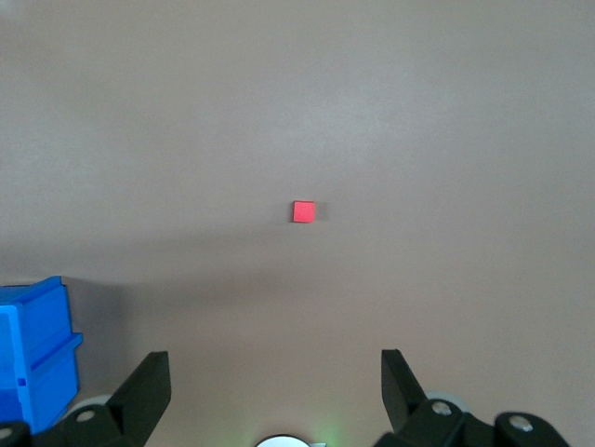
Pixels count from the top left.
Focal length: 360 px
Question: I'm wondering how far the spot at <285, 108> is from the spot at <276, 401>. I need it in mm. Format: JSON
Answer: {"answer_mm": 570}

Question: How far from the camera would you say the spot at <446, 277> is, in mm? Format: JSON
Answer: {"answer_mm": 688}

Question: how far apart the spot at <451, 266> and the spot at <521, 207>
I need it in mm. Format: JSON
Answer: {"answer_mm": 170}

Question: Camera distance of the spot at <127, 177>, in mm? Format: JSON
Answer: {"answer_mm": 652}

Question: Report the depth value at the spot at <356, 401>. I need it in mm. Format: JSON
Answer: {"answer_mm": 726}

